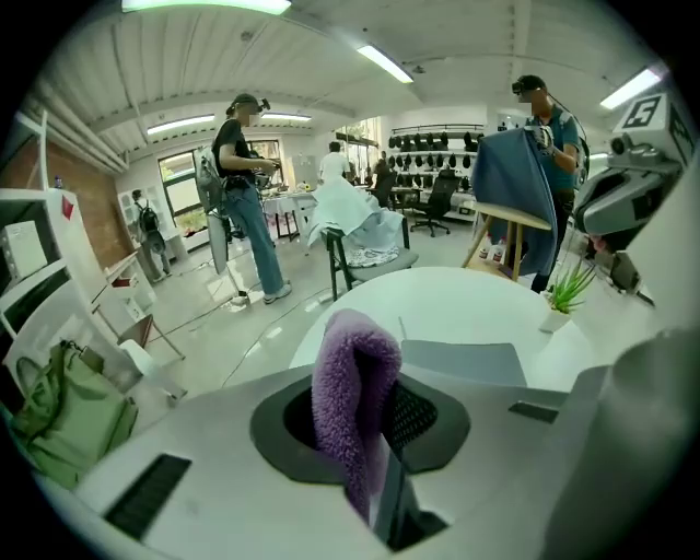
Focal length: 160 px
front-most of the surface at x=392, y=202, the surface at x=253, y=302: surface at x=253, y=302
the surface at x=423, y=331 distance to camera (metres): 0.2
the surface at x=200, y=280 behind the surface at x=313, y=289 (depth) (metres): 0.3
